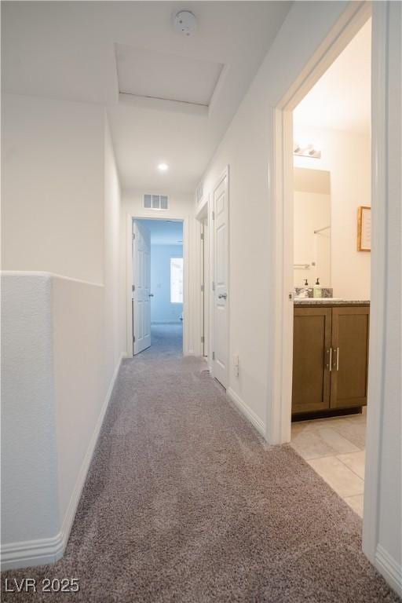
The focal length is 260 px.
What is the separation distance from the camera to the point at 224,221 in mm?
2568

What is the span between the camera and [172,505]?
1.16 meters

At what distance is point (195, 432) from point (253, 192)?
1.70 metres

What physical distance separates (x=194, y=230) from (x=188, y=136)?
1.54 m

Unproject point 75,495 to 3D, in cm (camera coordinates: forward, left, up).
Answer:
(113, 54, -83)

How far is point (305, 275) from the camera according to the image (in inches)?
98.3

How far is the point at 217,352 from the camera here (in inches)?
113

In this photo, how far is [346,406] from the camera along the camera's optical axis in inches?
78.5

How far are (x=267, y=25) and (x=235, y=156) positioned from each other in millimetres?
829

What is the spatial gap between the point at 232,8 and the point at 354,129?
63.4 inches

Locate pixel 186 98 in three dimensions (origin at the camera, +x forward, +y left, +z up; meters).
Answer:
(2.17, 0.12, 1.67)

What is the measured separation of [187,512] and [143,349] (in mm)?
3298

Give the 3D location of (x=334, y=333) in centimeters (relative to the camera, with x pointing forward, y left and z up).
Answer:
(192, -97, -23)

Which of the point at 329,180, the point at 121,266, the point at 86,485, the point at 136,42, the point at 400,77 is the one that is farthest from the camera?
the point at 121,266

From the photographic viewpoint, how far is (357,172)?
2.47 metres

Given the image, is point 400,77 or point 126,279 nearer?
point 400,77

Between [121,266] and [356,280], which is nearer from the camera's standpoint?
[356,280]

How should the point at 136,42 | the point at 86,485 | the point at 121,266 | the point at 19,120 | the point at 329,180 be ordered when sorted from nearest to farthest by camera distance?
the point at 86,485 < the point at 136,42 < the point at 19,120 < the point at 329,180 < the point at 121,266

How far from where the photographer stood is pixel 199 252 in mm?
3982

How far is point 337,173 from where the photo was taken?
8.02 feet

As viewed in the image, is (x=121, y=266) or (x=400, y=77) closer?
(x=400, y=77)

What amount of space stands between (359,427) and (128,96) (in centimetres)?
306

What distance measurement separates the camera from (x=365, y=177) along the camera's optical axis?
249cm
